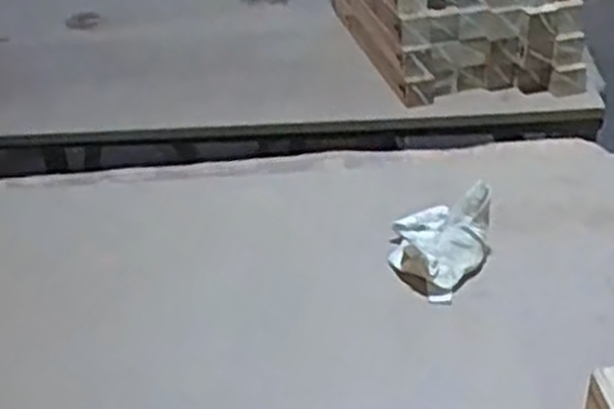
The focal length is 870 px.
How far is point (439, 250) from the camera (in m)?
0.86
